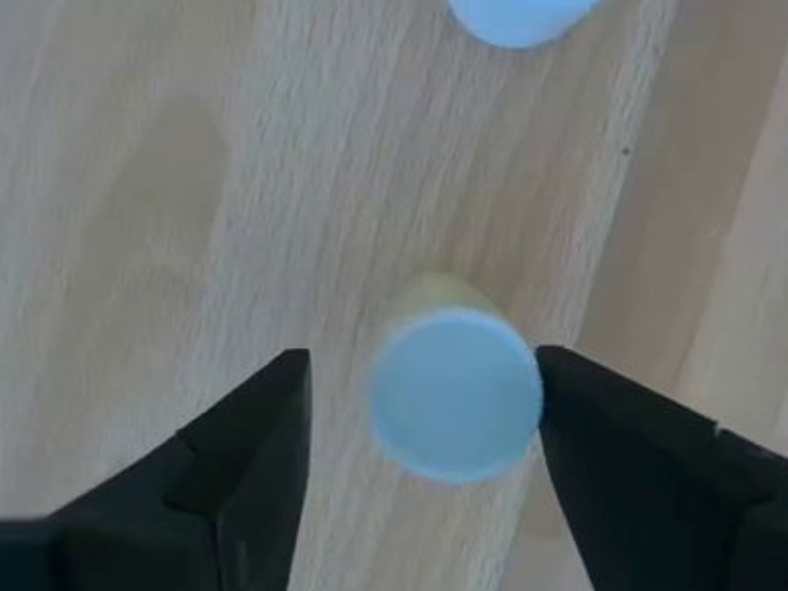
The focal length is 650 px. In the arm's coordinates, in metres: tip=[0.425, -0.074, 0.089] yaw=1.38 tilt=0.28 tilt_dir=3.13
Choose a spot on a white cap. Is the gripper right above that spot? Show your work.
White cap: at (456, 393)
Where the gripper would land: (427, 380)
Error right in the image ≈ 0.004 m
Error up in the image ≈ 0.001 m
Image right, in the arm's axes = (cos(yaw), sin(yaw)) = (cos(1.38), sin(1.38)) = (0.190, 0.982)
Image up, in the arm's axes = (-sin(yaw), cos(yaw)) = (-0.982, 0.190)
Move = error right × image right + error up × image up = 0.004 × (0.190, 0.982) + 0.001 × (-0.982, 0.190) = (0.000, 0.004) m
New position = tip + move = (0.425, -0.074) + (0.000, 0.004) = (0.425, -0.070) m
Distance to move = √(0.000² + 0.004²) = 0.004 m
Lined up (within 0.02 m)? 0.004 < 0.02, so yes
